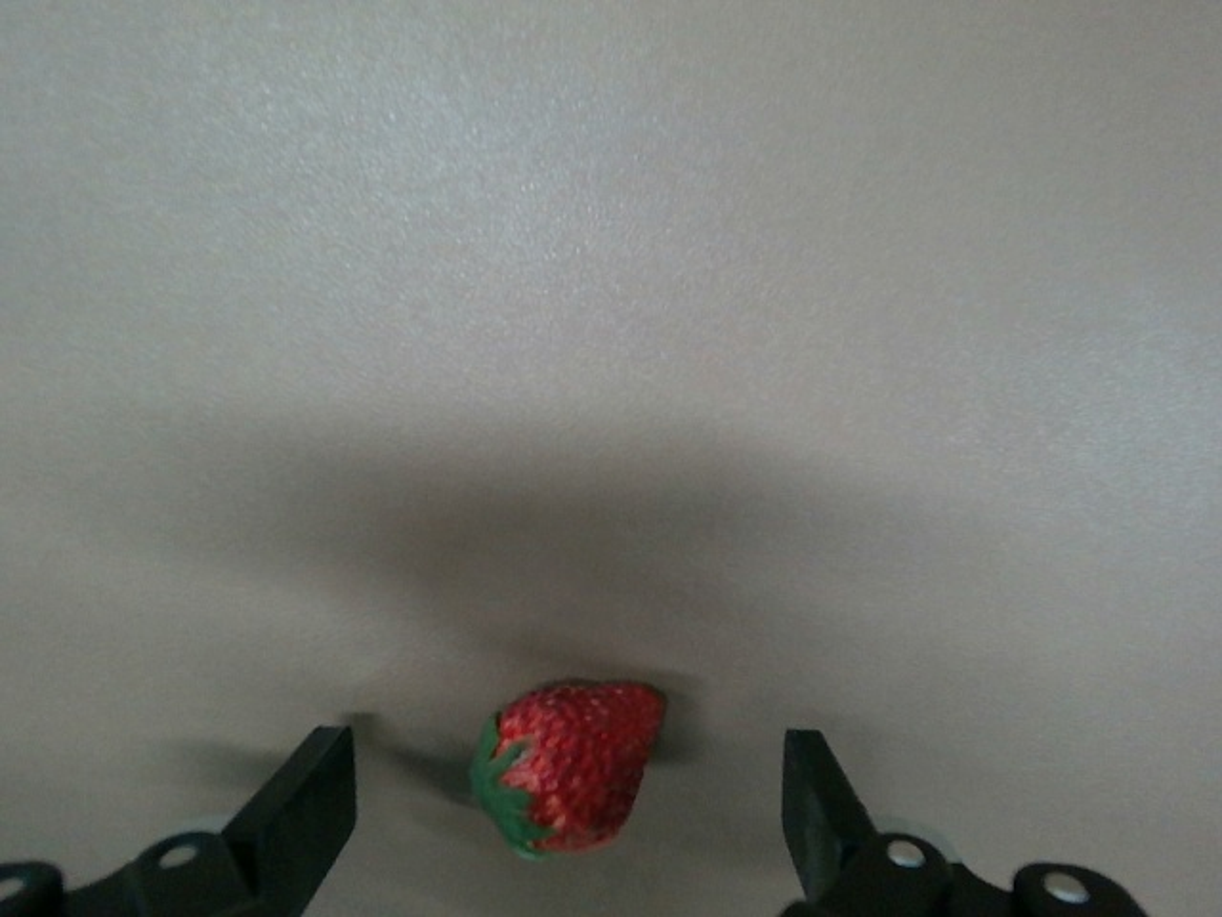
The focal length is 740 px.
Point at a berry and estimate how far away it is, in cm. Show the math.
Pixel: (568, 763)
Edges: (526, 856), (589, 682)
Span in the image = √((589 − 526)² + (856 − 682)²) = 185 px
Real span ≈ 3.4 cm
Depth = focal length × real span / span in the image = 740 × 3.4 / 185 = 13.6 cm
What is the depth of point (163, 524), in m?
0.139
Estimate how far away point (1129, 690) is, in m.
0.170
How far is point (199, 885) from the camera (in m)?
0.098
